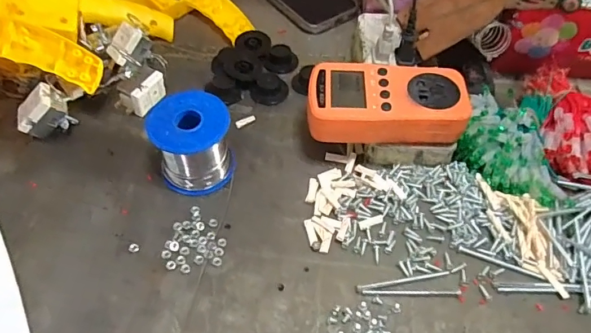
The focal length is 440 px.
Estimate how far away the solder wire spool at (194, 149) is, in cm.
36.1
